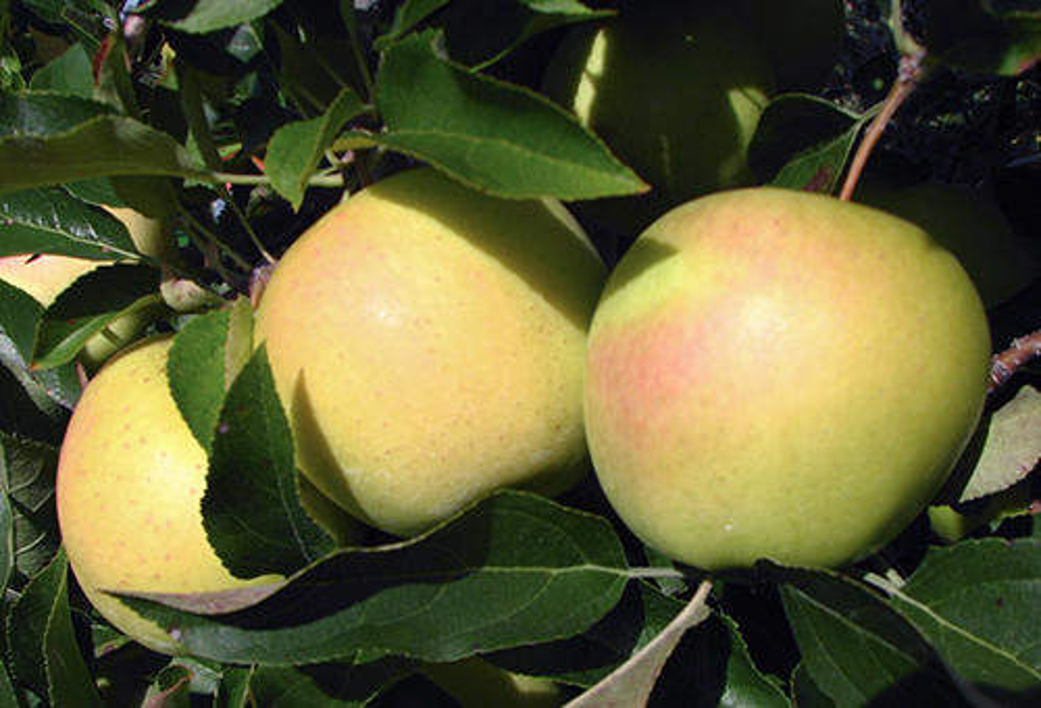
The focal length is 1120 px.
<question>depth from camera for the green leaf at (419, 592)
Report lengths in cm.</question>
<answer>The depth is 22cm.</answer>
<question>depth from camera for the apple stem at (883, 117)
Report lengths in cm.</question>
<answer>The depth is 21cm.</answer>
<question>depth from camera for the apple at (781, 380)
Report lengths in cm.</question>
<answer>The depth is 19cm.</answer>
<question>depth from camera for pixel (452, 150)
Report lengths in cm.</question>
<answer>The depth is 20cm.</answer>
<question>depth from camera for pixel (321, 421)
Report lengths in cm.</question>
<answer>The depth is 22cm.</answer>
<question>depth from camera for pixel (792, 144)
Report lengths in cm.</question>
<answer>The depth is 23cm.</answer>
